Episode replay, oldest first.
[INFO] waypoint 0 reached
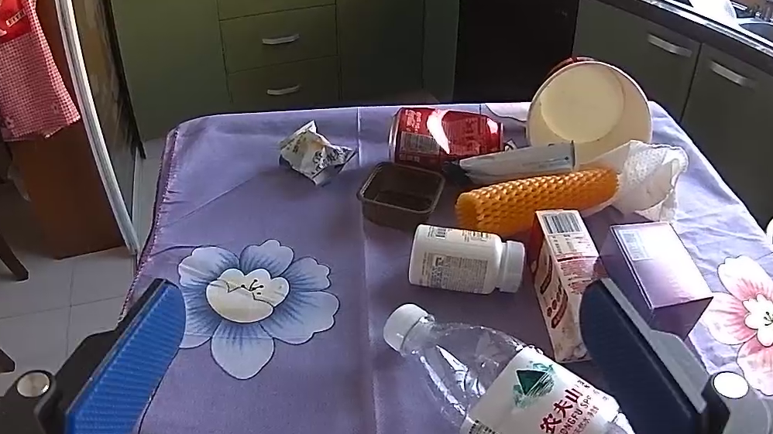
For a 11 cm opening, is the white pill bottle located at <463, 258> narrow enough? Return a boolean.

True

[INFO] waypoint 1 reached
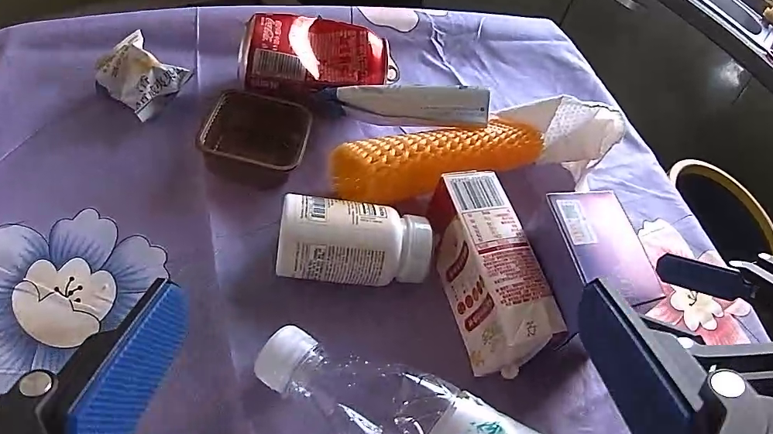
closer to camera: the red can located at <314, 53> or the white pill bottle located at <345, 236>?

white pill bottle

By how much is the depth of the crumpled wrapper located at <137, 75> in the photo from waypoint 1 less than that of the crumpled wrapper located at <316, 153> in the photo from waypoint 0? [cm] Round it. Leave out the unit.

16

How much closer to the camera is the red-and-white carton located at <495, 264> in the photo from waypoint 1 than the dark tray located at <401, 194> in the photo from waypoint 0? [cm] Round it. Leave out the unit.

20

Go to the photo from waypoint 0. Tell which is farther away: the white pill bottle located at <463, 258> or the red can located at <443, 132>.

red can

